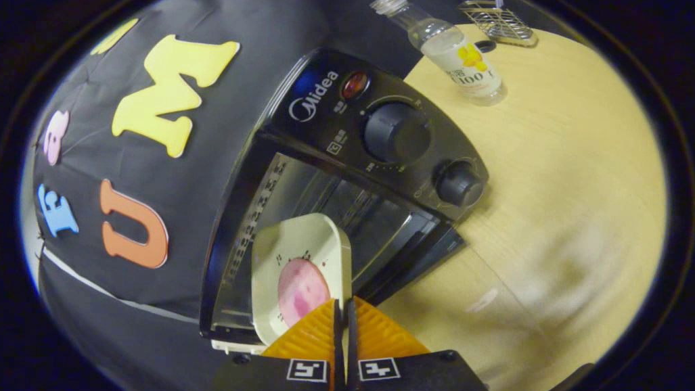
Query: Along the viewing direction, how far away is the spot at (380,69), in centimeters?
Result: 9.2 centimeters
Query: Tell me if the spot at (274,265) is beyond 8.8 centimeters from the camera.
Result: yes
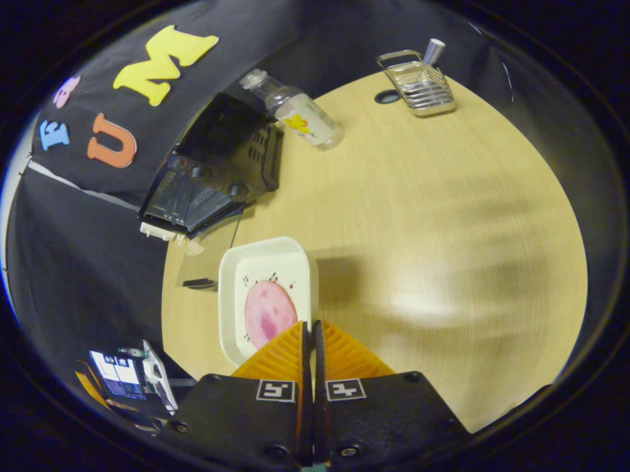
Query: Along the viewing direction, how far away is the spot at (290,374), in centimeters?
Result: 7.8 centimeters
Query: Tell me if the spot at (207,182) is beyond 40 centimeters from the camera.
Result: no
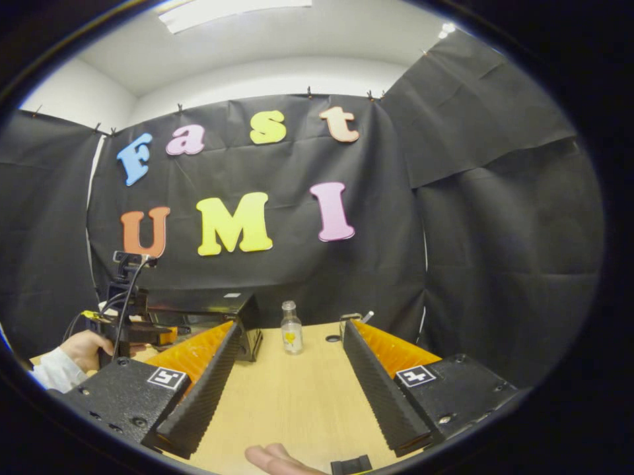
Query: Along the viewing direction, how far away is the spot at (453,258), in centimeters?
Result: 71.7 centimeters
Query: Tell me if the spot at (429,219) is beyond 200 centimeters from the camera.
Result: no
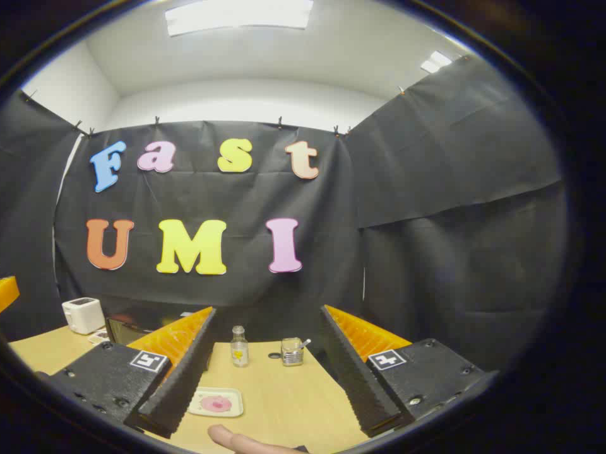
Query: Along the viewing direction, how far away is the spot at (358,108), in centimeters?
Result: 157.9 centimeters
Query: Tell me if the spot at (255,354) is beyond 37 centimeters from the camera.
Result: yes
